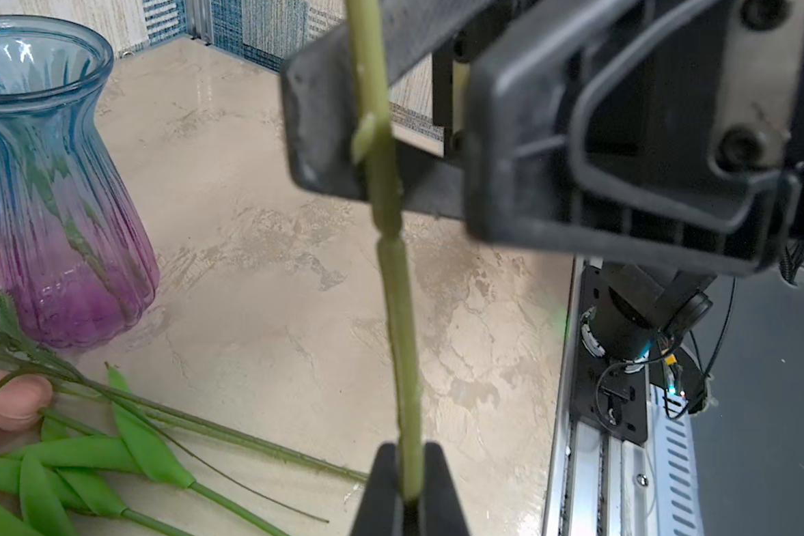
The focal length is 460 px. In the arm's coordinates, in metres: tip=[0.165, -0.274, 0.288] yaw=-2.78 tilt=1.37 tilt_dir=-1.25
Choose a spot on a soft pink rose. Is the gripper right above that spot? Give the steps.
Soft pink rose: pixel (11, 407)
Going straight down, the gripper lands: below the image
Offset right in the image: about -0.231 m
Offset up in the image: about 0.121 m
Image right, in the arm's axes = (cos(yaw), sin(yaw)) = (cos(-2.78), sin(-2.78)) = (-0.935, -0.354)
Image up, in the arm's axes = (-sin(yaw), cos(yaw)) = (0.354, -0.935)
Move = offset right * image right + offset up * image up = -0.231 * (-0.935, -0.354) + 0.121 * (0.354, -0.935) = (0.259, -0.031) m
Target = tip + move = (0.165, -0.274) + (0.259, -0.031) = (0.424, -0.305) m
Distance to move = sqrt(0.259^2 + (-0.031)^2) = 0.261 m
Lined up (within 0.02 m)? 0.261 >= 0.02, so no
